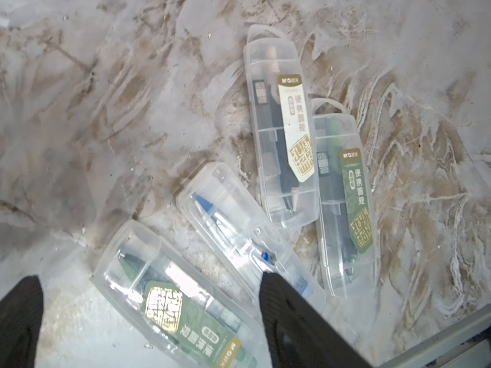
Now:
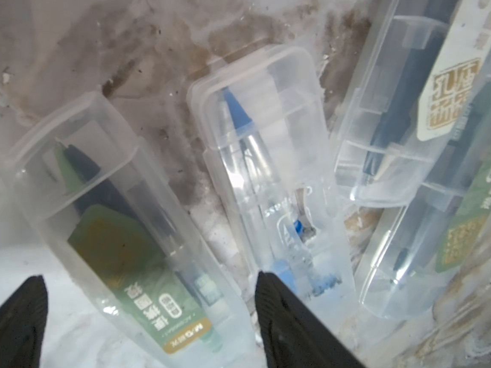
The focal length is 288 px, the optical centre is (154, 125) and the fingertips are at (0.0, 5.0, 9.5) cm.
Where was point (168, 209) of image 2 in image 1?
[189, 272]
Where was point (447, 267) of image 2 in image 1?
[365, 248]
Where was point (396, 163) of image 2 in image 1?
[300, 197]
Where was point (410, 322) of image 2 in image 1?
[383, 301]
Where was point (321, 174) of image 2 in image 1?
[262, 219]
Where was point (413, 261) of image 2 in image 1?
[344, 252]
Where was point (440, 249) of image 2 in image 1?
[353, 238]
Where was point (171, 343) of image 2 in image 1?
[220, 364]
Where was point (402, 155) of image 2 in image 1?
[301, 192]
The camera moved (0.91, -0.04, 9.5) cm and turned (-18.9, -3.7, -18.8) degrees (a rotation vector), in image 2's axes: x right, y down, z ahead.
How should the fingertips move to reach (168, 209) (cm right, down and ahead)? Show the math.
Same point in image 1: (189, 272)
Lens distortion: small, but non-square pixels can throw off triangulation
Depth by eye ~ 10.2 cm
Right of the camera ~ 0.5 cm
Down from the camera ~ 2.8 cm
From the fingertips = (right, down, depth) - fingertips = (0.5, 2.8, 10.2) - (0.0, 5.0, 9.5) = (0.5, -2.2, 0.7) cm
Is that point where the fingertips would close? no
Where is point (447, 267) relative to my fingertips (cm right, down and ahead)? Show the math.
Same point in image 1: (365, 248)
Lens distortion: small
With the camera's turn undone = (365, 248) rotated by (18.9, 3.7, 18.8) degrees = (335, 209)
Disparity in x = 335 - 447 = -112 px
Pixels from centre = 335 - 154 = 181 px
Depth = (focal length * move right - pixels from centre * move ahead) / disparity = (288 * 0.91 - 181 * 9.5) / (-112) = (262.08 - 1719.5) / (-112) = -1457.42 / (-112) = 13.0 cm
Right of the camera ~ 13.3 cm
Down from the camera ~ 6.0 cm
From the fingertips = (right, down, depth) - fingertips = (13.3, 6.0, 13.0) - (0.0, 5.0, 9.5) = (13.3, 1.0, 3.5) cm
Is that point where the fingertips would close? no
